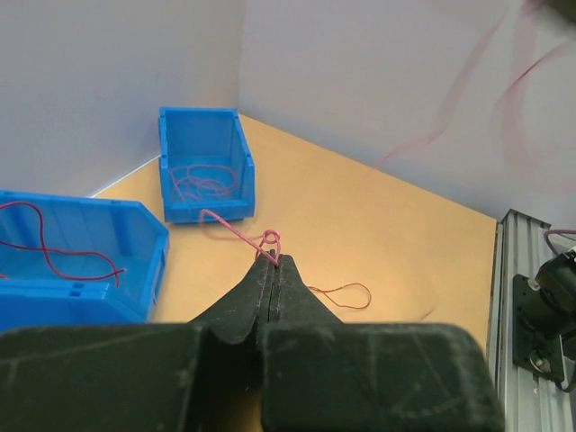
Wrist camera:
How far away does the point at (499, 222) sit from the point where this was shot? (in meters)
0.805 m
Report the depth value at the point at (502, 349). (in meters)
0.538 m
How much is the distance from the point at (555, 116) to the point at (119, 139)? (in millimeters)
826 mm
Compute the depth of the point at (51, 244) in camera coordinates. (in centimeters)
51.6 cm
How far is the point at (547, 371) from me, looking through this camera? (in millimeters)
518 mm
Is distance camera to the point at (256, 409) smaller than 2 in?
no
